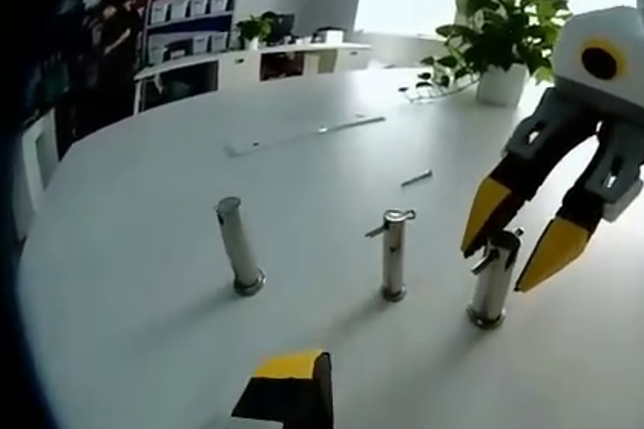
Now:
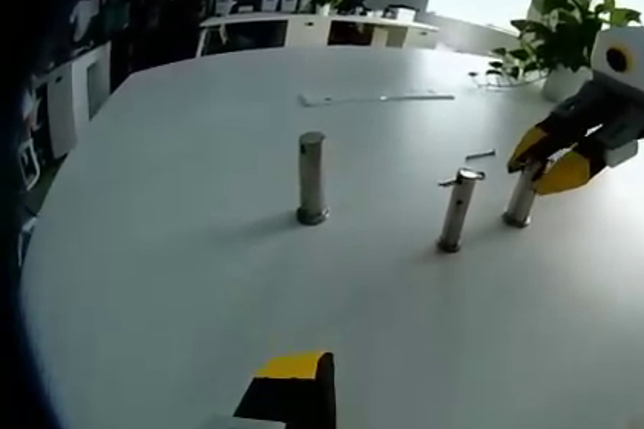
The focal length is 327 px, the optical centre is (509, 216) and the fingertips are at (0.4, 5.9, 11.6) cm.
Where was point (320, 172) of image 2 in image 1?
[244, 240]
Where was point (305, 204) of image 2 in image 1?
[238, 275]
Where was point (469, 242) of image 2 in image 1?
[412, 285]
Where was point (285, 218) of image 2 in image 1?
[222, 292]
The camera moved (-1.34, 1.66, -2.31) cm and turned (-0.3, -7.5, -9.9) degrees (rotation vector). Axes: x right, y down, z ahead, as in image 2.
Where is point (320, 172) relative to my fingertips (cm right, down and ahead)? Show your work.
Same point in image 1: (244, 240)
Lens distortion: large, but it mostly cancels out here
Corrected for the turn = (244, 240) rotated by (0.3, 7.5, 9.9) degrees = (308, 198)
Parallax in y = 198 − 172 = 26 px
Pixels from centre = 198 − 216 = -18 px
Depth = (focal length × move down − pixels from centre × move ahead) ÷ parallax = (327 × 1.66 − (-18) × (-2.31)) ÷ 26 = (542.82 − 41.58) ÷ 26 = 501.24 ÷ 26 = 19.3 cm
Right of the camera ≈ -12.8 cm
Down from the camera ≈ -3.0 cm
Offset = (right, down, depth) − fingertips = (-12.8, -3.0, 19.3) − (0.4, 5.9, 11.6) = (-13.2, -8.9, 7.7) cm
Would the fingertips close on that exact spot? no
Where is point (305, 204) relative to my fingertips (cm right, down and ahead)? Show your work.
Same point in image 1: (238, 275)
Lens distortion: too large to triangulate
Depth by eye ≈ 20.3 cm
Right of the camera ≈ -14.8 cm
Down from the camera ≈ -0.9 cm
Offset = (right, down, depth) − fingertips = (-14.8, -0.9, 20.3) − (0.4, 5.9, 11.6) = (-15.2, -6.8, 8.7) cm
Would the fingertips close on that exact spot? no
